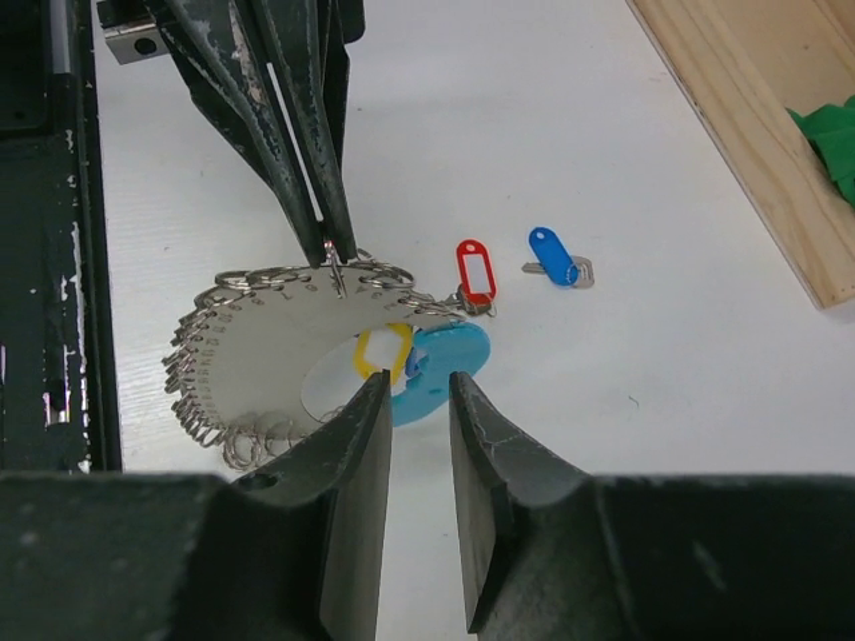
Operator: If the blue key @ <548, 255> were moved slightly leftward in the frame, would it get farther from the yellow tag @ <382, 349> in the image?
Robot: no
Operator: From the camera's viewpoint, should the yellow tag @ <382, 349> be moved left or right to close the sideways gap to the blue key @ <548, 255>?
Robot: right
